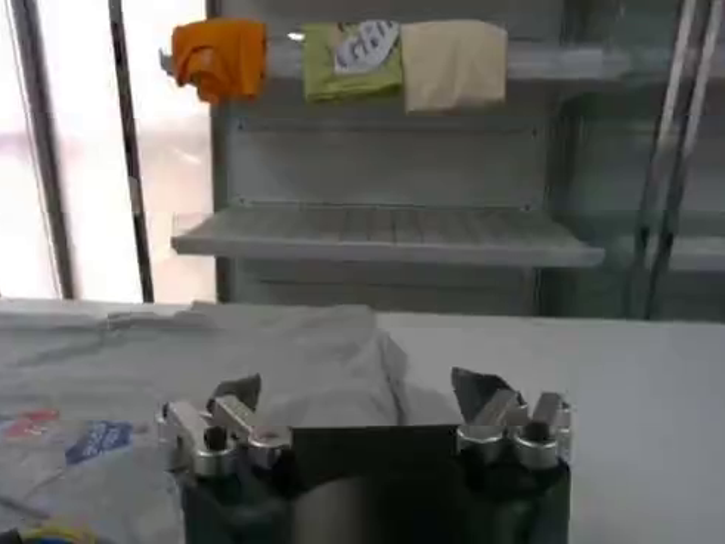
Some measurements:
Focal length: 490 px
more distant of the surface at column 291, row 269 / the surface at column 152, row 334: The surface at column 291, row 269.
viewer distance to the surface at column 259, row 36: 0.94 m.
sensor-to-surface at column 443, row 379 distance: 0.38 m.
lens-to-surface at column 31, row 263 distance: 1.78 m.
